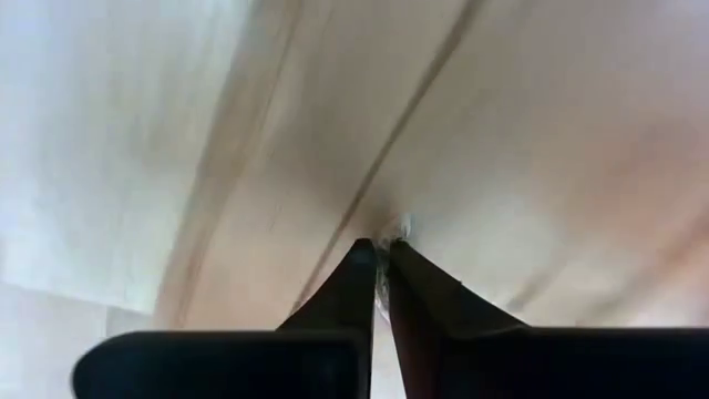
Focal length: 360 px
(1) Say whether the spot at pixel column 245, row 248 is located less than 60 millimetres from the camera that shot this. Return a boolean.
Solution: False
(2) What's the camera's distance to the spot at pixel column 215, row 49? A rough figure will do. Say it as you would aloud.
Solution: Eighty-three millimetres.
(3) how far away is the spot at pixel column 425, row 227 from the camera in this shot
A rough figure will do. Say it as you would aloud.
Solution: One hundred twenty millimetres.
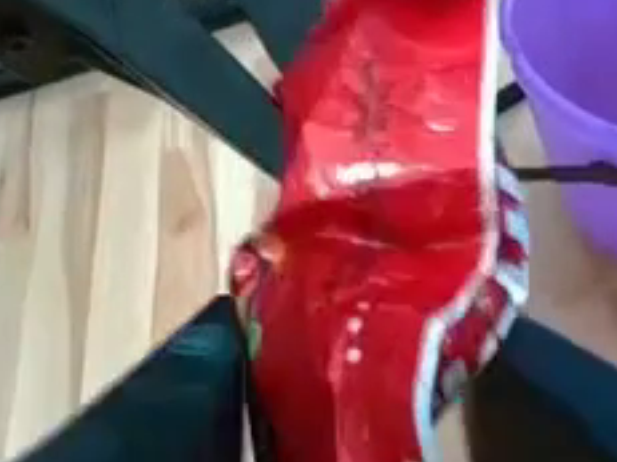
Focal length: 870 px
(4) Say whether the spot at pixel column 116, row 145 is located less than 1000 millimetres from the camera that shot this. Return a boolean.
Solution: True
(5) What's the camera's distance to the spot at pixel column 604, row 335? A rough figure will do. Say it as you would aloud.
Solution: Four hundred twenty-six millimetres.
(6) how far away is the spot at pixel column 190, row 81 from the camera in this shot
A rough figure will do. Say it as you would aloud.
Solution: One hundred twenty millimetres.
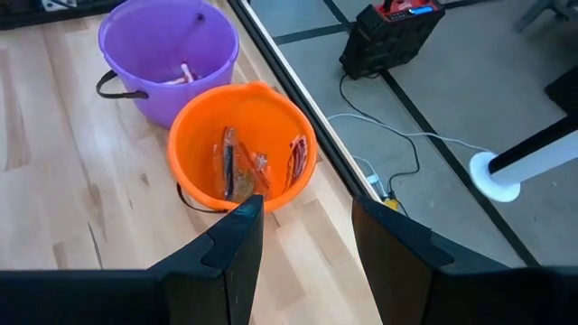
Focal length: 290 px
(7) Say whether the spot at pixel column 561, row 52 is located less than 1000 millimetres from the camera that shot this. Return a boolean.
Solution: False
(8) What's the camera's distance to the spot at pixel column 348, row 153? A rough figure will do. Say it as you would aloud.
Solution: Four hundred ninety-five millimetres.
(9) how far away is the spot at pixel column 204, row 133 from the camera in this shot
A rough figure will do. Say it as you would aloud.
Solution: Three hundred eighty-one millimetres.
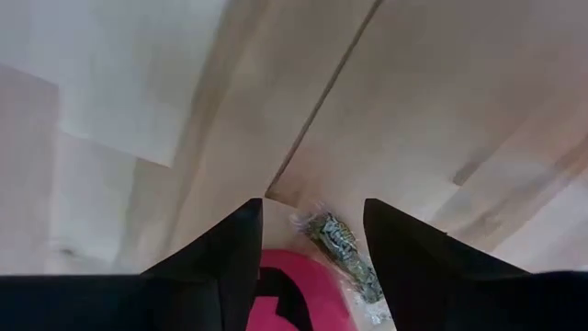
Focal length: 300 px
(10) Say whether the spot at pixel column 302, row 52 is located less than 50 millimetres from the camera that shot this. Return a boolean.
Solution: False
(11) What's the camera's distance to the spot at pixel column 270, row 291? A rough figure will do. Say it as you would aloud.
Solution: One hundred forty-one millimetres.
(12) how far away is the spot at pixel column 312, row 176 from the camera in this shot
A rough figure will do. Say it as you would aloud.
Solution: One hundred forty-three millimetres.
